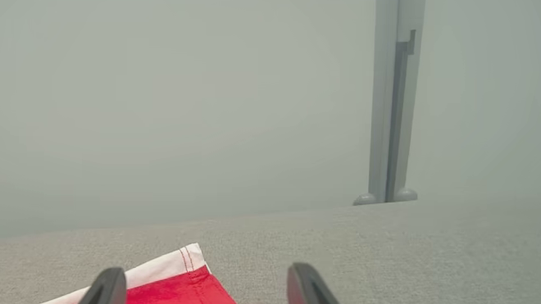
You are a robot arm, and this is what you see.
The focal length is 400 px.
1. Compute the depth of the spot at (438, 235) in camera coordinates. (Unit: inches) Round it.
From the look of it, the spot at (438, 235) is 15 in from the camera.
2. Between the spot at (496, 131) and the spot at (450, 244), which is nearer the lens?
Between the spot at (450, 244) and the spot at (496, 131), the lens is nearest to the spot at (450, 244).
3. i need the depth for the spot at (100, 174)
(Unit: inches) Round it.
The spot at (100, 174) appears at a camera distance of 29 in.
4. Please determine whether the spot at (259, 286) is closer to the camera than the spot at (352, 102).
yes
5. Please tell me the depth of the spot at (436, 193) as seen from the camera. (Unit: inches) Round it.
From where the picture was taken, the spot at (436, 193) is about 30 in away.
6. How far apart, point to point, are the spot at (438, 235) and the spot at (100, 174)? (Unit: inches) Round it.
A string stretched from the spot at (438, 235) to the spot at (100, 174) would measure 23 in.
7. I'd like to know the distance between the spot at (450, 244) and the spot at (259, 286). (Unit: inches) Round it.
The distance of the spot at (450, 244) from the spot at (259, 286) is about 7 in.
